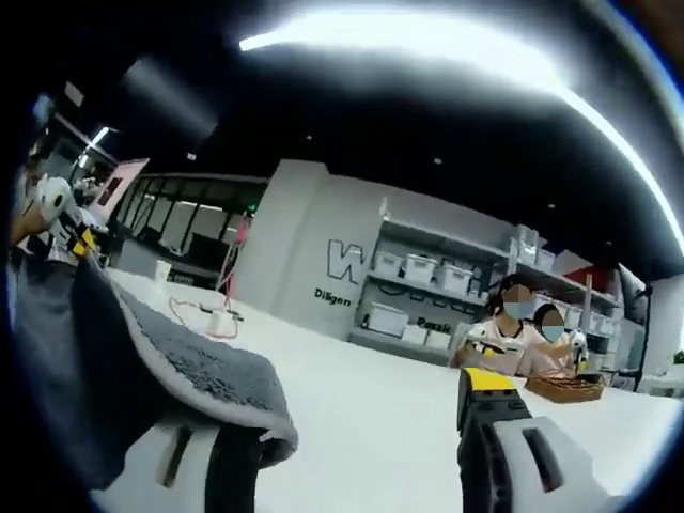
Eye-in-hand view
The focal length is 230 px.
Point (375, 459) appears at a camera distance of 12 cm.
